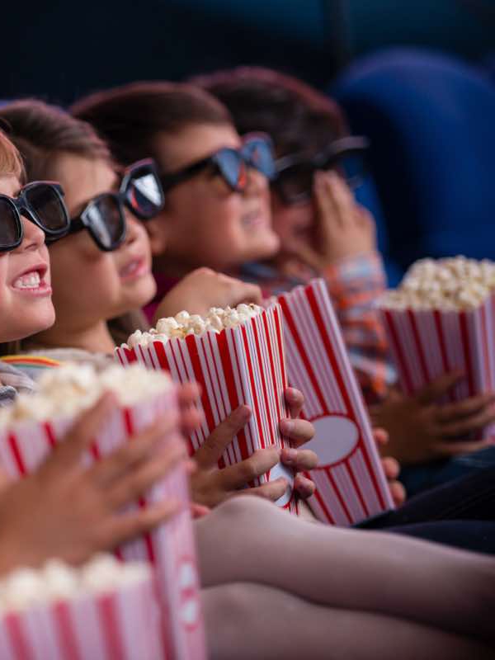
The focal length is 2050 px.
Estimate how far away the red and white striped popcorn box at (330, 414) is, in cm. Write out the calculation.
Edge pixels: (285, 292), (356, 525)
Actual size ≈ 21.1 cm
Apparent size = √((356 - 285)² + (525 - 292)²) = 244 px
Depth = focal length · actual size / apparent size = 2050 · 21.1 / 244 = 177.3 cm
